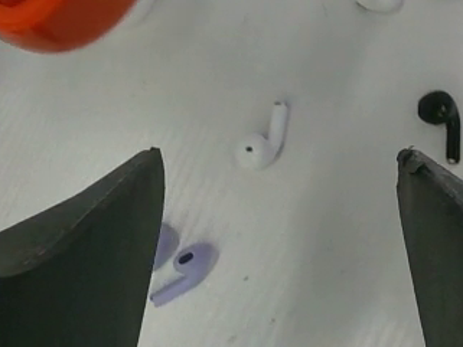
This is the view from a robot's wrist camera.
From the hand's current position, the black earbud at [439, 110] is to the right.
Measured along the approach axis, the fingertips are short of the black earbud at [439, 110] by 68 mm.
